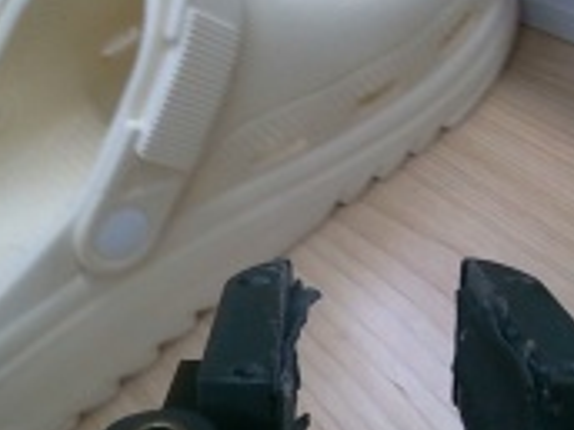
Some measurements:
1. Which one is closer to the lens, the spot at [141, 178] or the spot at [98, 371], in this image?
The closer one is the spot at [141, 178].
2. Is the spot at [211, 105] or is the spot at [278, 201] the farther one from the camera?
The spot at [278, 201], by depth.
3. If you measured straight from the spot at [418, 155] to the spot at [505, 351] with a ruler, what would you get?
My estimate is 176 mm.
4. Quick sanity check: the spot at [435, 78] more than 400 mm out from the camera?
Nope
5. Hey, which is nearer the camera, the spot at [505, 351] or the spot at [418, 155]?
That's the spot at [505, 351].
